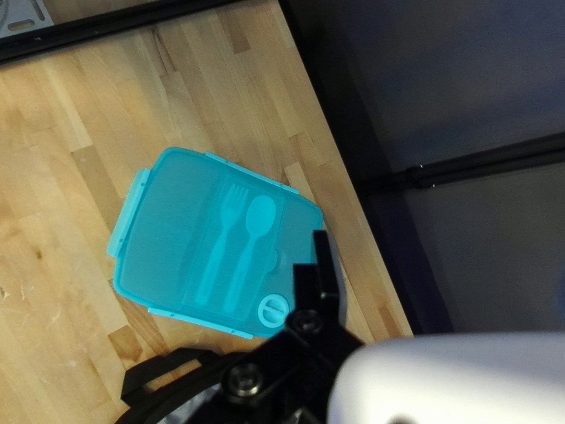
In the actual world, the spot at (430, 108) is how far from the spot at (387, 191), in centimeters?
approximately 21.4 cm
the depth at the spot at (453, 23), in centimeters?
approximately 58.3 cm
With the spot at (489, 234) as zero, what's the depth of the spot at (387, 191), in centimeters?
approximately 14.5 cm
